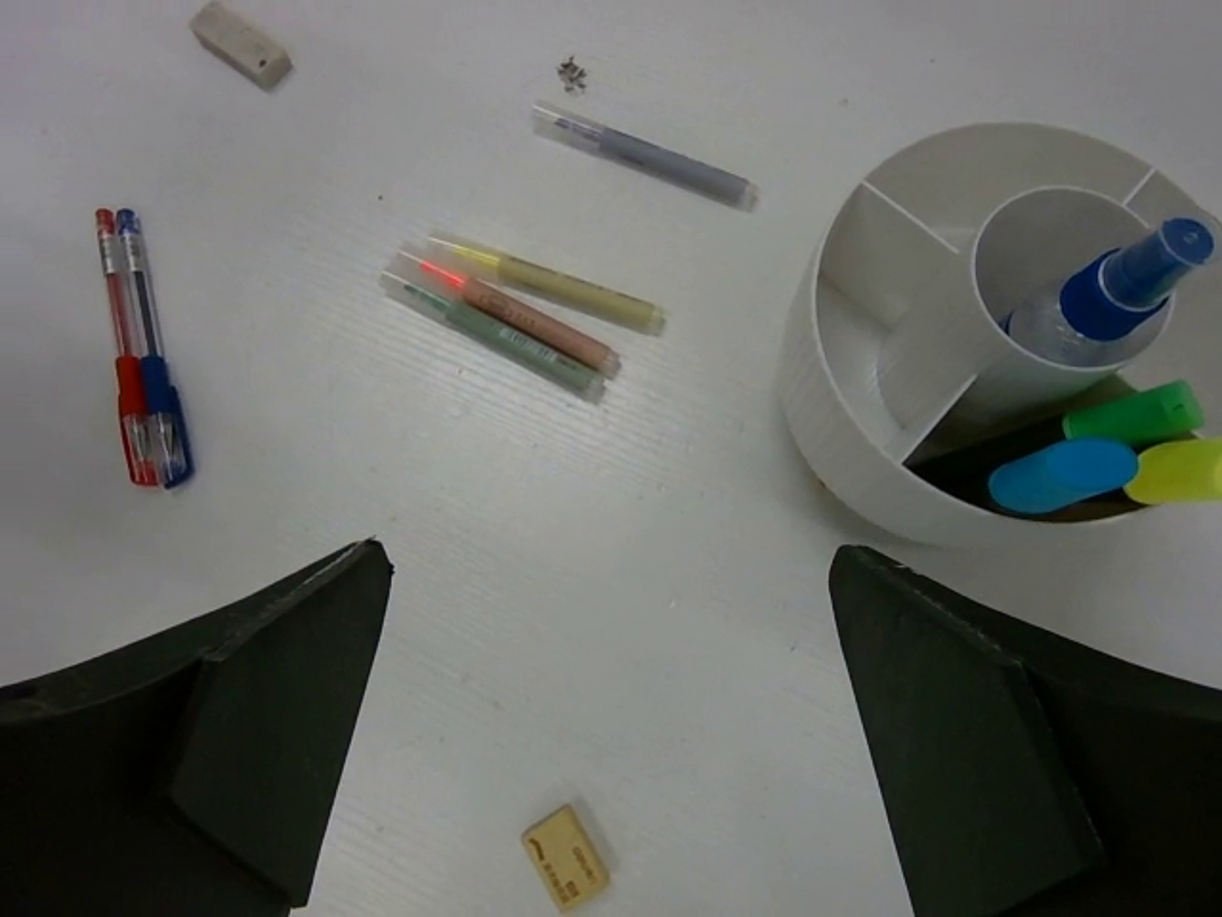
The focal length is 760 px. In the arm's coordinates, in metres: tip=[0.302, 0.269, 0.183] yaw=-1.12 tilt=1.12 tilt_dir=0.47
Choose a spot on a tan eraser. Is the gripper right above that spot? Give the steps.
Tan eraser: pixel (566, 856)
Spot straight below the gripper: (624, 613)
Gap right in the picture ≈ -0.023 m
Gap up in the picture ≈ -0.093 m
Picture right, in the arm's axes = (cos(yaw), sin(yaw)) = (cos(-1.12), sin(-1.12)) = (0.436, -0.900)
Picture up, in the arm's axes = (-sin(yaw), cos(yaw)) = (0.900, 0.436)
Move = gap right × picture right + gap up × picture up = -0.023 × (0.436, -0.900) + (-0.093) × (0.900, 0.436) = (-0.094, -0.020) m
Target = tip + move = (0.302, 0.269) + (-0.094, -0.020) = (0.208, 0.249) m
Length of the move = √((-0.094)² + (-0.020)²) = 0.096 m
Lined up (within 0.02 m)? 0.096 ≥ 0.02, so no
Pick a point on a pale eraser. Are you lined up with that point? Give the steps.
Pale eraser: pixel (241, 42)
Spot straight below the gripper: (624, 613)
Gap right in the picture ≈ -0.198 m
Gap up in the picture ≈ 0.290 m
Picture right, in the arm's axes = (cos(yaw), sin(yaw)) = (cos(-1.12), sin(-1.12)) = (0.436, -0.900)
Picture up, in the arm's axes = (-sin(yaw), cos(yaw)) = (0.900, 0.436)
Move = gap right × picture right + gap up × picture up = -0.198 × (0.436, -0.900) + 0.290 × (0.900, 0.436) = (0.175, 0.305) m
Target = tip + move = (0.302, 0.269) + (0.175, 0.305) = (0.477, 0.574) m
Length of the move = √(0.175² + 0.305²) = 0.352 m
Lined up (within 0.02 m)? 0.352 ≥ 0.02, so no
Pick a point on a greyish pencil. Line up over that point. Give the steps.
Greyish pencil: pixel (644, 155)
Spot straight below the gripper: (624, 613)
Gap right in the picture ≈ 0.011 m
Gap up in the picture ≈ 0.218 m
Picture right, in the arm's axes = (cos(yaw), sin(yaw)) = (cos(-1.12), sin(-1.12)) = (0.436, -0.900)
Picture up, in the arm's axes = (-sin(yaw), cos(yaw)) = (0.900, 0.436)
Move = gap right × picture right + gap up × picture up = 0.011 × (0.436, -0.900) + 0.218 × (0.900, 0.436) = (0.201, 0.085) m
Target = tip + move = (0.302, 0.269) + (0.201, 0.085) = (0.503, 0.354) m
Length of the move = √(0.201² + 0.085²) = 0.218 m
Lined up already (within 0.02 m)? 0.218 ≥ 0.02, so no
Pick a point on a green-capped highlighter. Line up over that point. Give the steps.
Green-capped highlighter: pixel (1131, 411)
Spot straight below the gripper: (624, 613)
Gap right in the picture ≈ 0.157 m
Gap up in the picture ≈ 0.054 m
Picture right, in the arm's axes = (cos(yaw), sin(yaw)) = (cos(-1.12), sin(-1.12)) = (0.436, -0.900)
Picture up, in the arm's axes = (-sin(yaw), cos(yaw)) = (0.900, 0.436)
Move = gap right × picture right + gap up × picture up = 0.157 × (0.436, -0.900) + 0.054 × (0.900, 0.436) = (0.117, -0.118) m
Target = tip + move = (0.302, 0.269) + (0.117, -0.118) = (0.419, 0.151) m
Length of the move = √(0.117² + (-0.118)²) = 0.166 m
Lined up already (within 0.02 m)? 0.166 ≥ 0.02, so no
